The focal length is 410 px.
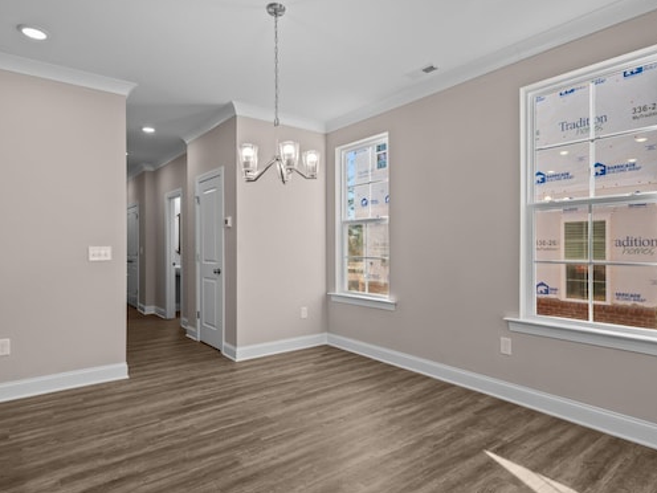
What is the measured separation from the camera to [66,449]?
7.98ft

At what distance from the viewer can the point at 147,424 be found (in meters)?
2.77

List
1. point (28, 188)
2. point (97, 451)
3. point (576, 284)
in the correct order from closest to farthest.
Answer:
1. point (97, 451)
2. point (576, 284)
3. point (28, 188)

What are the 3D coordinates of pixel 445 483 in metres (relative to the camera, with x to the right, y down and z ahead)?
(0.60, 1.21, 2.05)

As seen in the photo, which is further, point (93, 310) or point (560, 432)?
point (93, 310)

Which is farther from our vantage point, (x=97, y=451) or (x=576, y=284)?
(x=576, y=284)

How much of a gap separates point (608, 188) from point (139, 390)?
391cm

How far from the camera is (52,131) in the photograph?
3502mm

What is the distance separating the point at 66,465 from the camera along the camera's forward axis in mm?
2252

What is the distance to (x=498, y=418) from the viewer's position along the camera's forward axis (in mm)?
2806

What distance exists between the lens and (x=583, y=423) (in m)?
2.67

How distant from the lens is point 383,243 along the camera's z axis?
4.40 metres

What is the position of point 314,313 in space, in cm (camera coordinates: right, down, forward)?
(-16, 82, 494)

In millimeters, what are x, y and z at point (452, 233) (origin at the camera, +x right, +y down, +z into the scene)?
(1102, -111, 3572)

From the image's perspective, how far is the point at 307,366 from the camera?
13.4 feet

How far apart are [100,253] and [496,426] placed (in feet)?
11.6

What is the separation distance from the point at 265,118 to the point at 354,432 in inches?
133

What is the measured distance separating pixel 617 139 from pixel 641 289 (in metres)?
0.99

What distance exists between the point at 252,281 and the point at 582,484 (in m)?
3.33

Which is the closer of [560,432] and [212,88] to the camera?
[560,432]

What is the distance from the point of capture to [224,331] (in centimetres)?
461

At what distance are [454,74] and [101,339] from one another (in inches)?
154

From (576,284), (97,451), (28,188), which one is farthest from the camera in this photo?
(28,188)
